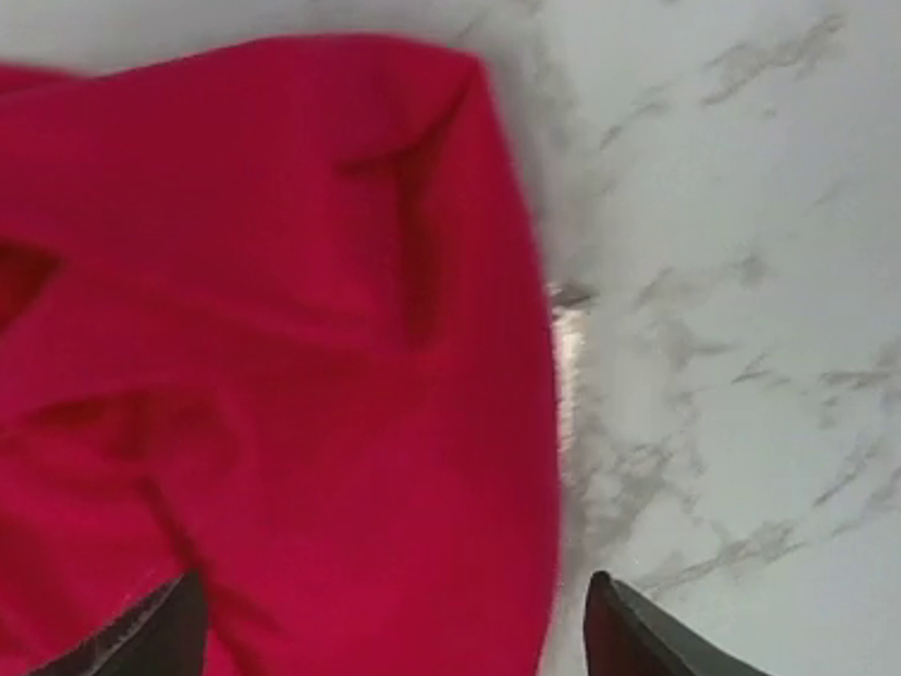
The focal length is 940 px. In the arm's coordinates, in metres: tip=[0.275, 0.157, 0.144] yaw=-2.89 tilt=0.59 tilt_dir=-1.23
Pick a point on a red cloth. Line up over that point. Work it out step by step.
Red cloth: at (13, 347)
Where the gripper would land: (418, 441)
Gap right in the image ≈ -0.100 m
Gap up in the image ≈ 0.028 m
Image right, in the arm's axes = (cos(yaw), sin(yaw)) = (cos(-2.89), sin(-2.89)) = (-0.969, -0.249)
Image up, in the arm's axes = (-sin(yaw), cos(yaw)) = (0.249, -0.969)
Move = gap right × image right + gap up × image up = -0.100 × (-0.969, -0.249) + 0.028 × (0.249, -0.969) = (0.104, -0.002) m
New position = tip + move = (0.275, 0.157) + (0.104, -0.002) = (0.379, 0.155) m
Distance to move = √(0.104² + (-0.002)²) = 0.104 m
Lined up to begin with (within 0.02 m)? 0.104 ≥ 0.02, so no
